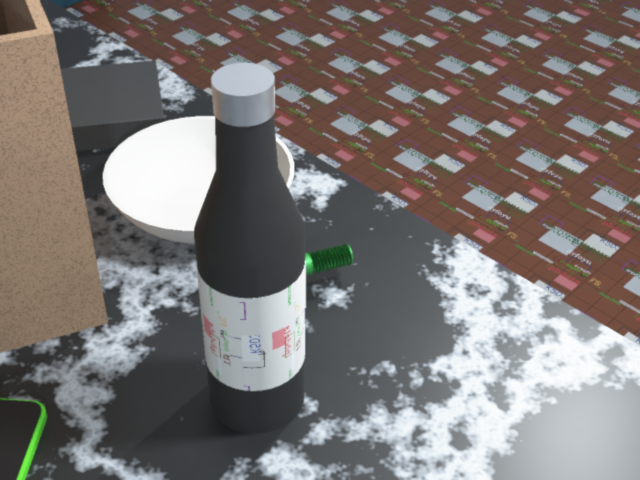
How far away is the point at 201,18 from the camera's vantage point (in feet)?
9.140

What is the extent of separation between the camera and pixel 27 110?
0.525 meters

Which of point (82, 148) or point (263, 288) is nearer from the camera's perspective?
point (263, 288)

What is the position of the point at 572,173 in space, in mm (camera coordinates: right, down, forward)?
(594, -157, 2236)

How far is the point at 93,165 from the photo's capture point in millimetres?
783

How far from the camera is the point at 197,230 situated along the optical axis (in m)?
0.502

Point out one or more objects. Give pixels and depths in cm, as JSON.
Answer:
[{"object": "bottle", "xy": [250, 262], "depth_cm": 48.8}]

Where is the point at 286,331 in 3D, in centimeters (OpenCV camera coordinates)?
(-1.9, 5.1, 53.1)

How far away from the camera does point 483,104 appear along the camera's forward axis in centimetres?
245.6

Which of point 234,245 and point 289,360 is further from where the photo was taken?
point 289,360

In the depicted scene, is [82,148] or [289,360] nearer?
[289,360]

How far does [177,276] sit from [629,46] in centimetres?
231.1

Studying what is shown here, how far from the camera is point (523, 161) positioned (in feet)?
7.445

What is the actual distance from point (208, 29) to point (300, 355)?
2300mm

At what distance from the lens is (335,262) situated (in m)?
0.667

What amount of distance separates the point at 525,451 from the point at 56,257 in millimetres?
312

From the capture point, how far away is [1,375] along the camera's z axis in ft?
2.004

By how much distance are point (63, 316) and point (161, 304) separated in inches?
2.69
